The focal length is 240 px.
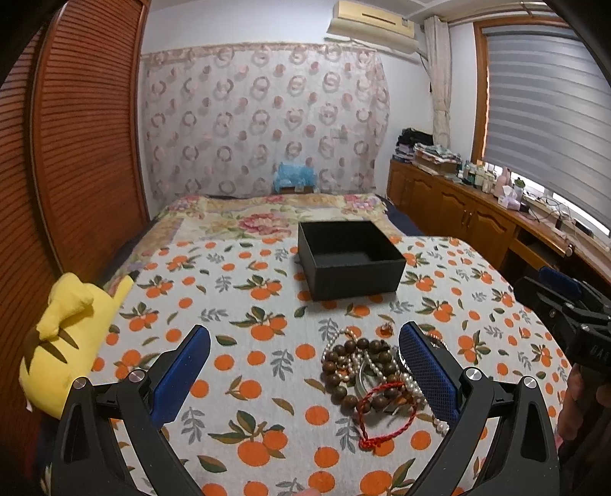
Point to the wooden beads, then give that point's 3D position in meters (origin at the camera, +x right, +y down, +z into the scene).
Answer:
(344, 378), at (0.038, 0.127, 0.203)

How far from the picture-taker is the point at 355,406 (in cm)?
17.3

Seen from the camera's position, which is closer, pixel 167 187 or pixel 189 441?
pixel 189 441

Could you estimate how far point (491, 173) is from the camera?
1343 millimetres

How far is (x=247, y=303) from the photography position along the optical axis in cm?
29.3

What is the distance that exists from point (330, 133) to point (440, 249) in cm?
190.3

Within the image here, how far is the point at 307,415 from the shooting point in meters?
0.171

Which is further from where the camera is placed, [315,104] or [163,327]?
[315,104]

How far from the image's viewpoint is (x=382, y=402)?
161 millimetres

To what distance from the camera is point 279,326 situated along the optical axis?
10.37 inches

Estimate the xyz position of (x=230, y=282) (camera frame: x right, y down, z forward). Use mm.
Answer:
(-110, 49, 328)

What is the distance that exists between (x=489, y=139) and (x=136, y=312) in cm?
236.7

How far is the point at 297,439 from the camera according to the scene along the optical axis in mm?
150

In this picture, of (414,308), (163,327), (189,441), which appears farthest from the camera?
(414,308)

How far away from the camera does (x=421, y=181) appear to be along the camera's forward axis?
5.905ft

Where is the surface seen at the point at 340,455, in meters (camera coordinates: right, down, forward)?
(0.029, 0.171, 0.136)

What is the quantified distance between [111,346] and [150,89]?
7.614 feet

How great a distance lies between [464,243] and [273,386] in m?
0.527
